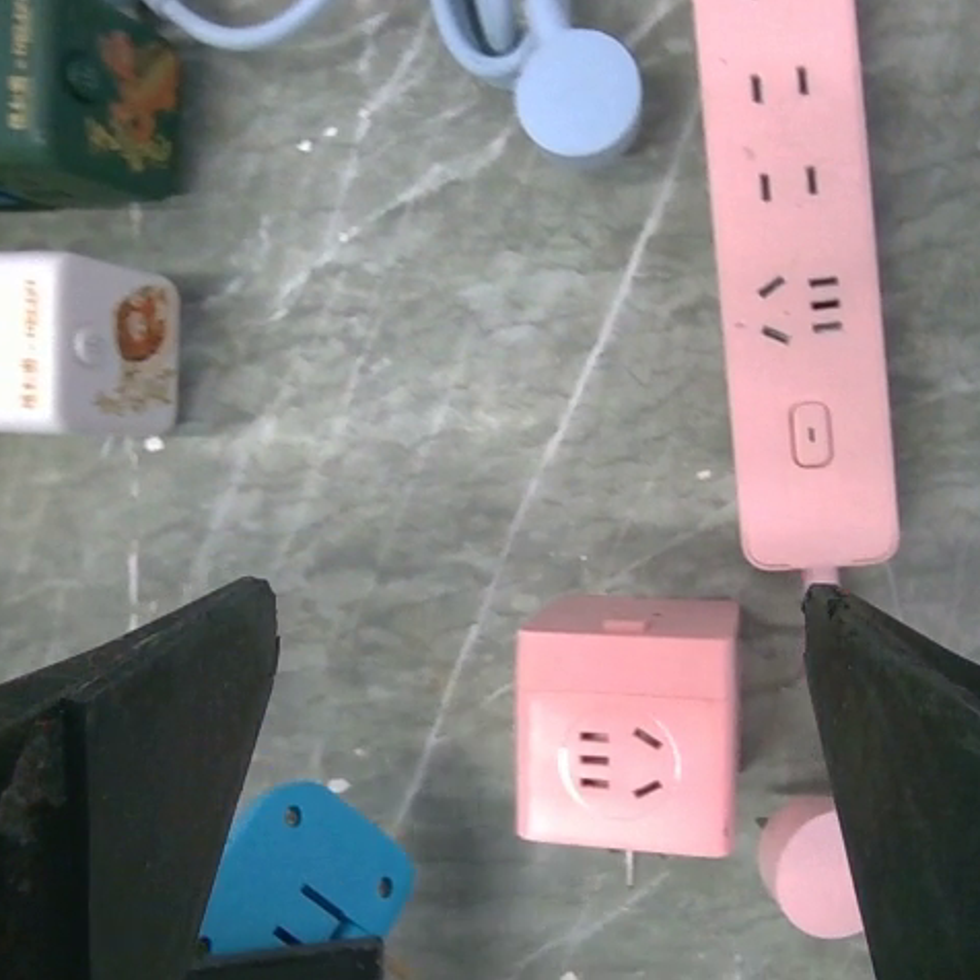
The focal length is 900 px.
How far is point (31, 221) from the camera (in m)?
0.337
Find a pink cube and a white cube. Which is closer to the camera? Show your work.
Pink cube: pixel (631, 721), depth ≈ 23.6 cm
White cube: pixel (42, 342), depth ≈ 26.9 cm
Comparison: 23.6 < 26.9
Closer to the camera: pink cube
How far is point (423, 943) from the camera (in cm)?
31.8
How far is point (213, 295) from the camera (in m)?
0.322
